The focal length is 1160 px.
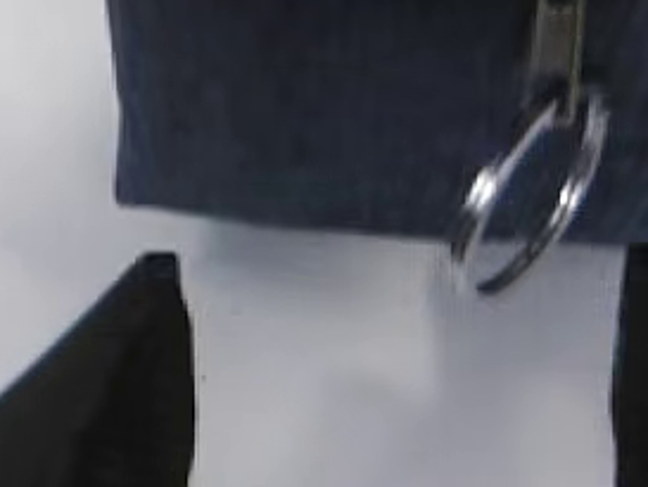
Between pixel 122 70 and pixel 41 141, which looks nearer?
pixel 122 70

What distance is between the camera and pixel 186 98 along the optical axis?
0.153m

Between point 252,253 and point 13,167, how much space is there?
49 millimetres

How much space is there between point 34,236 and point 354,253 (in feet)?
0.189

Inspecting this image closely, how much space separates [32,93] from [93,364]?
0.466 ft

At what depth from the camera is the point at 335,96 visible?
147 mm

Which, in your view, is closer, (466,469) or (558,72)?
(558,72)

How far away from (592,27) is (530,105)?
0.044ft

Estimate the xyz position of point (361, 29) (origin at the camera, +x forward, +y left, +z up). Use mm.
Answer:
(134, -4, 25)

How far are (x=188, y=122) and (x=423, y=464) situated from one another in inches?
2.87

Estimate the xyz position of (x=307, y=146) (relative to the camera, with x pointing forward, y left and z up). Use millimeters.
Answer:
(159, 2, 13)

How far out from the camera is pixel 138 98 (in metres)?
0.160

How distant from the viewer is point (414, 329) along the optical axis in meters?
0.204

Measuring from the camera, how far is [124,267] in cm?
21.2

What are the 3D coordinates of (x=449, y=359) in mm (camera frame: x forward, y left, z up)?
(202, -22, -20)

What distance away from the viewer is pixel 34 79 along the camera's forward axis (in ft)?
0.750

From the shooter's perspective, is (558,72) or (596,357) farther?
(596,357)

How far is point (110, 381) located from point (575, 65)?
0.068 m

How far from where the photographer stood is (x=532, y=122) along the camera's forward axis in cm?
13.9

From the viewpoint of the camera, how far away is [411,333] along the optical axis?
0.669 ft

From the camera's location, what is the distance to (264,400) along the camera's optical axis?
201 mm
